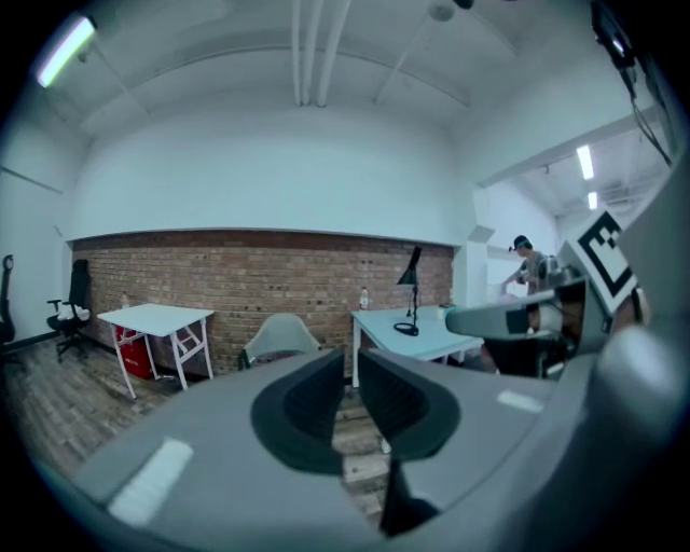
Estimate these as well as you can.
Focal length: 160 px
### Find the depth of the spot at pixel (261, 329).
About 101.7 cm from the camera.

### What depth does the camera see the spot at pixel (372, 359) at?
About 9.4 cm from the camera.

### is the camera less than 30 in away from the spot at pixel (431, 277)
No

